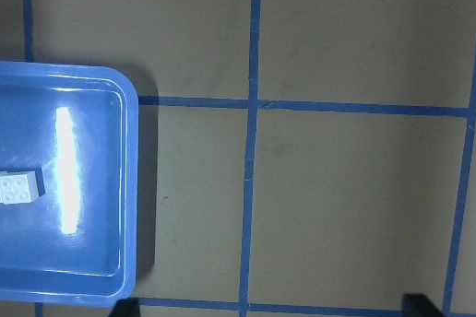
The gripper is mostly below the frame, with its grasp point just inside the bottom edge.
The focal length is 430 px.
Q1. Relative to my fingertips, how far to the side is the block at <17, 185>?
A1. Left by 253 millimetres

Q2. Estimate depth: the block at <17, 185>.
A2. 472 millimetres

